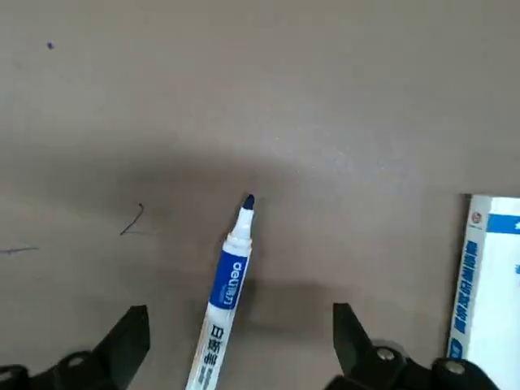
hand-cam up/down offset from the tool axis to the marker at 233,262 (cm; use signs: + is up) = 2.2
